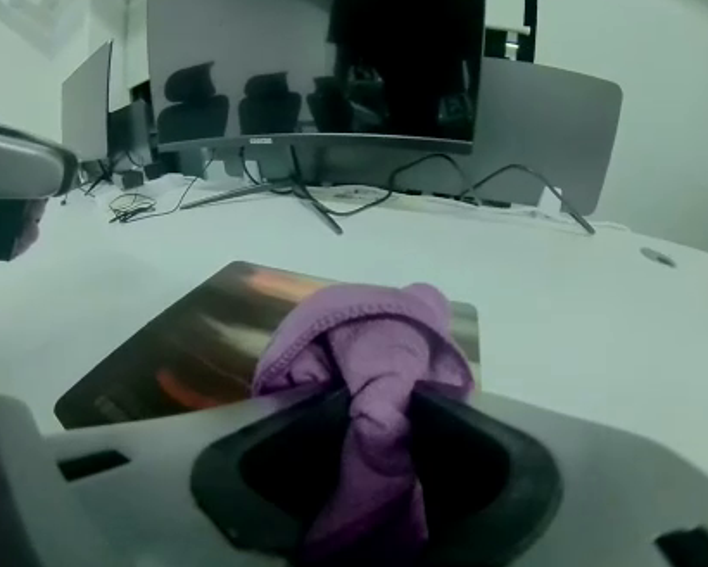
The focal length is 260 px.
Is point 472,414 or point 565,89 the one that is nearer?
point 472,414

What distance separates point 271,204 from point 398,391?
406 millimetres

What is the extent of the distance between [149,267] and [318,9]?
0.367 meters

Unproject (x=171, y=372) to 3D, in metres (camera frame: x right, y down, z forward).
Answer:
(-0.113, 0.057, 0.147)

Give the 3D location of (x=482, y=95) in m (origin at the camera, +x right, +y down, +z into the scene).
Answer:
(0.196, -0.288, 0.311)

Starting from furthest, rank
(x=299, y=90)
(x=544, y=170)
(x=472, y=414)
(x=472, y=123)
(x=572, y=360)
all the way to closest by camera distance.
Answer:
(x=544, y=170) → (x=299, y=90) → (x=472, y=123) → (x=572, y=360) → (x=472, y=414)

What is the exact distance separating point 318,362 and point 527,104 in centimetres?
45.0

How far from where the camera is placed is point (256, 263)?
26.9 centimetres

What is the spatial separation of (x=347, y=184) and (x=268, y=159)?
0.189 metres

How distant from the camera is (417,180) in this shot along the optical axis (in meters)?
0.437

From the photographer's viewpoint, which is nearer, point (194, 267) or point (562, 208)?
point (194, 267)

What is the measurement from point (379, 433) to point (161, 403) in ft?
0.402

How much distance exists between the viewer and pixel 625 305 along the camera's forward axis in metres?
0.178

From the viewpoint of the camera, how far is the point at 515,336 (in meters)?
0.169

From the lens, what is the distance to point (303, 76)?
280 mm

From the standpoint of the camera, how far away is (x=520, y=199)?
0.380m

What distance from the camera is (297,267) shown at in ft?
0.858

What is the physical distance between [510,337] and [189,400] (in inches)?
8.17

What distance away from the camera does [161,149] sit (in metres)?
0.454

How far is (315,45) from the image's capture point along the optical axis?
0.250 m

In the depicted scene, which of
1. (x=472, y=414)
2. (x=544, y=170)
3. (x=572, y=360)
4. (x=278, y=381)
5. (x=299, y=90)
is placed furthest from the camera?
(x=544, y=170)

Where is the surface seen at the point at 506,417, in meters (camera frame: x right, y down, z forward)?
(0.044, 0.041, 0.067)
